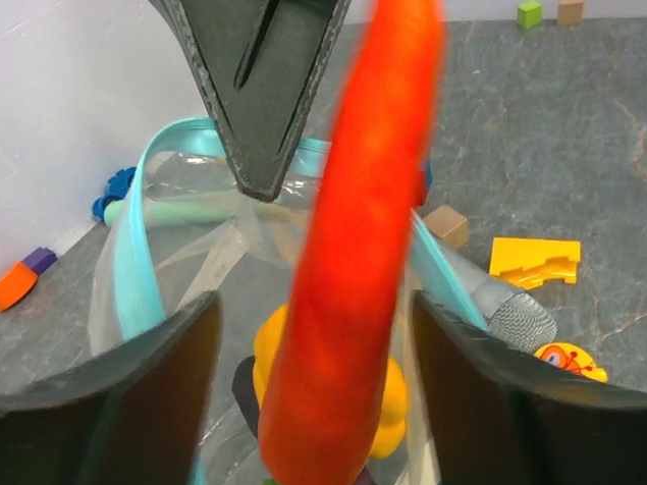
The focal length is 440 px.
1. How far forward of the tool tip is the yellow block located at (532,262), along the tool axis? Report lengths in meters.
I'd say 0.125 meters.
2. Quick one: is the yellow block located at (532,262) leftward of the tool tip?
Nope
